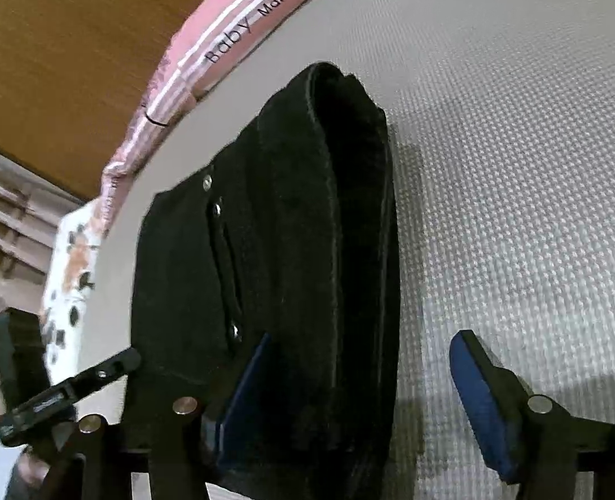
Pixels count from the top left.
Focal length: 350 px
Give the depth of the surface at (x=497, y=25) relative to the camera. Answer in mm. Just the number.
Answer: 151
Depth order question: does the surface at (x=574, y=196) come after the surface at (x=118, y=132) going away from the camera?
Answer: no
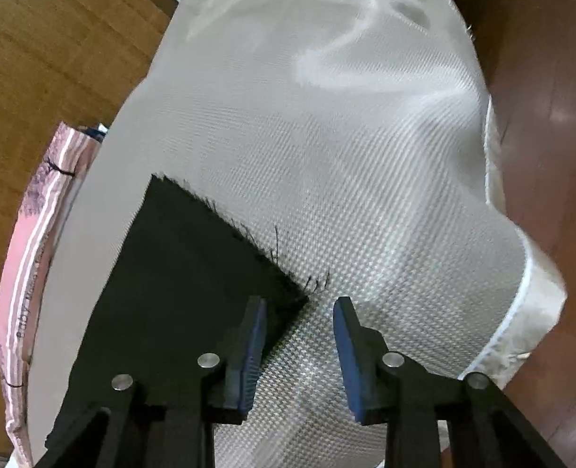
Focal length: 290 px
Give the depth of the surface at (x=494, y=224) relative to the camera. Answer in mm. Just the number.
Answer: 140
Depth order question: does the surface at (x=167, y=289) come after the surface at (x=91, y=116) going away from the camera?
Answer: no
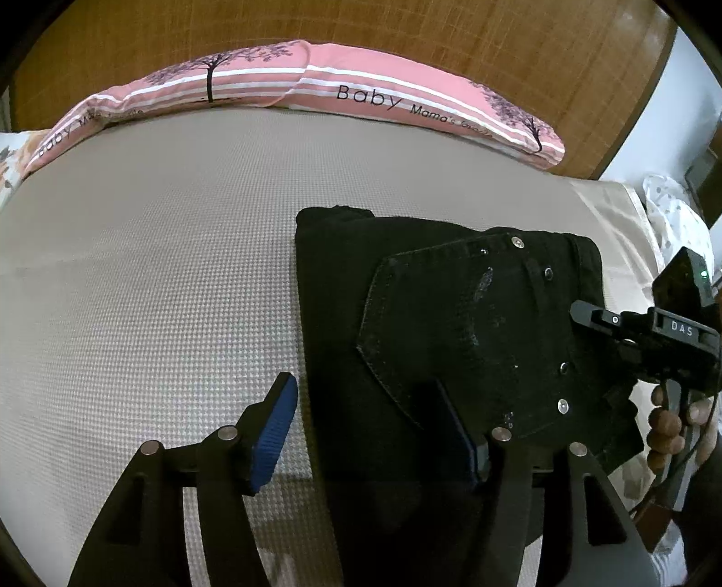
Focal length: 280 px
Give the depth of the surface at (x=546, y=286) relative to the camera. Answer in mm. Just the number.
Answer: 145
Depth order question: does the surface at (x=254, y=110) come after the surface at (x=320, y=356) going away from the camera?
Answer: yes
